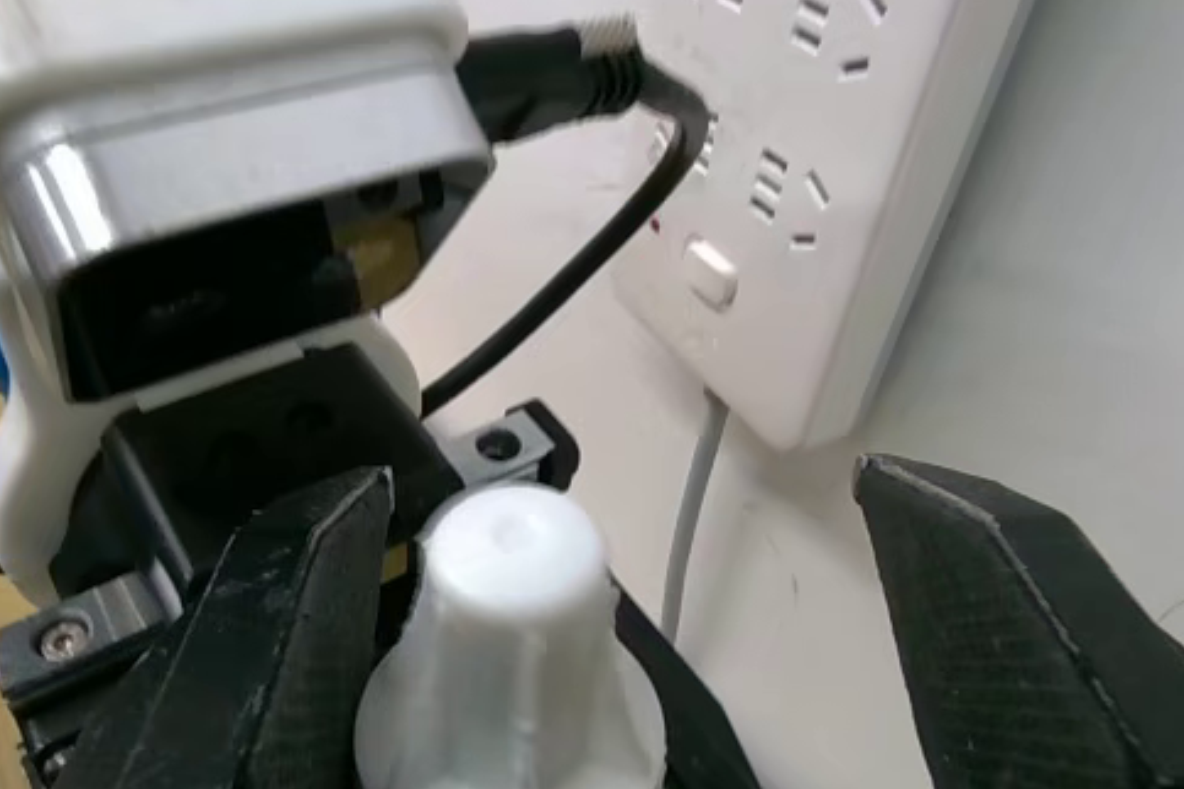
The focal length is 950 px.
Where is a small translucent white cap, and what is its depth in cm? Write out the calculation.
Position in the image: (511, 733)
Endpoints: (356, 735), (663, 735)
Span in pixels = 663 - 356 = 307 px
Physical span ≈ 2.8 cm
Depth = focal length · physical span / span in pixels = 950 · 2.8 / 307 = 8.7 cm
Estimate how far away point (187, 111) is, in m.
0.083
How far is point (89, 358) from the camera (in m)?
0.100
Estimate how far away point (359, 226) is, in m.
0.099
